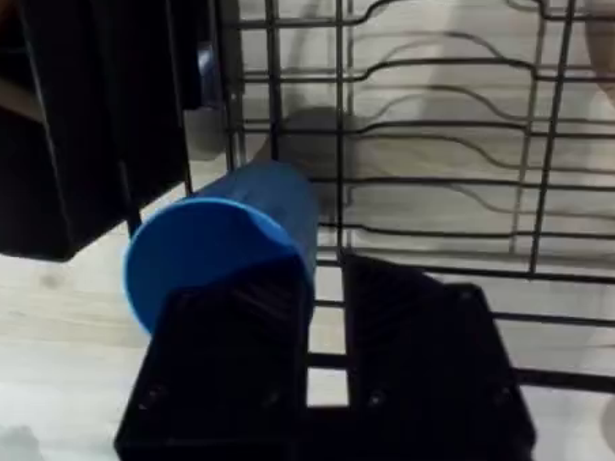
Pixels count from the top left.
Question: Straight-line distance, the spot at <502, 214> to the black utensil holder seen at <82, 108> (inches)? Use a full sentence.
Answer: The spot at <502, 214> and the black utensil holder seen at <82, 108> sit about 8.8 in from each other.

Question: Straight-line distance, the spot at <369, 6> to the spot at <588, 352> (inches)? Use a full sentence.
Answer: The spot at <369, 6> and the spot at <588, 352> sit about 9.8 in from each other.

Question: Straight-line distance, the spot at <532, 178> to the spot at <471, 230> (inches)? Use a full sentence.
Answer: The spot at <532, 178> and the spot at <471, 230> sit about 1.8 in from each other.

Question: Straight-line distance, the spot at <544, 142> to the spot at <563, 184> (inches)? Use a full sentence.
Answer: The spot at <544, 142> and the spot at <563, 184> sit about 1.1 in from each other.

Question: From the camera, how far is the black utensil holder seen at <82, 108> (inches)? Use a full sentence.
Answer: The distance from the camera to the black utensil holder seen at <82, 108> comes out to 7.3 in.

Question: 20 in: is the spot at <532, 178> farther than that from the camera?
Answer: no

